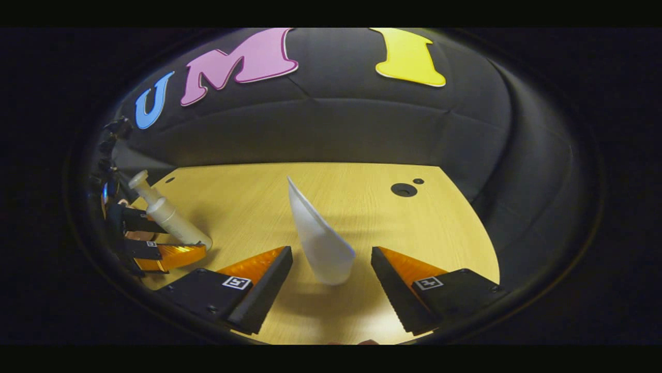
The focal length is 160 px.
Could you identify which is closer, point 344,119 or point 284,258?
point 284,258

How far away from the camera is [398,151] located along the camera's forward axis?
385 mm

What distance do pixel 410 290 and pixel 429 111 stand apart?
42.2 cm

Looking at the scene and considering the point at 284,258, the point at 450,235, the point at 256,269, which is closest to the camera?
the point at 256,269

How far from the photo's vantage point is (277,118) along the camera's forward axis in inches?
13.12

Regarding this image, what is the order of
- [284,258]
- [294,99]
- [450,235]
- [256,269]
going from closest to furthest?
[256,269], [284,258], [450,235], [294,99]

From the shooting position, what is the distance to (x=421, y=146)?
358 mm

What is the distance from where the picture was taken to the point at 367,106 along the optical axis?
0.296 m

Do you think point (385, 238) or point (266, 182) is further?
point (266, 182)

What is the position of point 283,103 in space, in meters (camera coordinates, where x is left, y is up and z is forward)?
(0.118, 0.266, 0.297)

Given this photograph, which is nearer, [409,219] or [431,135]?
[409,219]

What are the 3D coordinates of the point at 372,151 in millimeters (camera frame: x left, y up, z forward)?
(-110, 147, 396)

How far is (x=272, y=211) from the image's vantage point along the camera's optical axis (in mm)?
256

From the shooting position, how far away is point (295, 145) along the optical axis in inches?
15.73

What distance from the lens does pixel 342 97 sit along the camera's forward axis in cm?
28.1

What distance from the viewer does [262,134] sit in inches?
14.58

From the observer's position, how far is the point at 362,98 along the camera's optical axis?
0.911 feet

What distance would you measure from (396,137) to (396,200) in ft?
0.679

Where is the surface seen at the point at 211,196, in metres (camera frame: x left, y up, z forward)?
(0.294, 0.007, 0.293)

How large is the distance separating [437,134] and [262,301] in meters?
0.496

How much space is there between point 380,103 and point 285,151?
0.297 meters

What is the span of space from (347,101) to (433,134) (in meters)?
0.248

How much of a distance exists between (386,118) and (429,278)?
0.377 meters
